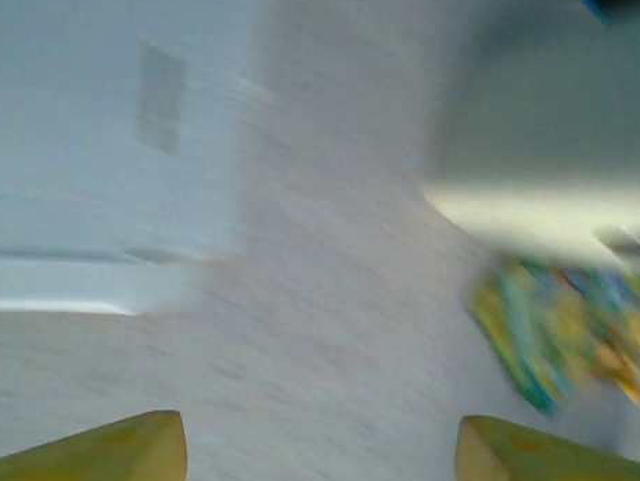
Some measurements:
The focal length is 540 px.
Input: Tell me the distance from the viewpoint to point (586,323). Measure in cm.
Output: Approximately 42.8cm
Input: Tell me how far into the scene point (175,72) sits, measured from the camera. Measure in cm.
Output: Approximately 23.7cm
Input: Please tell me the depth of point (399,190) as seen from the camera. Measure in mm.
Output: Approximately 340mm
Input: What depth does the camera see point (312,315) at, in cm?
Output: Approximately 30.4cm
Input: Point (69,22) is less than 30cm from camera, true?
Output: Yes
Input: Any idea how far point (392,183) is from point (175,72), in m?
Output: Approximately 0.152m
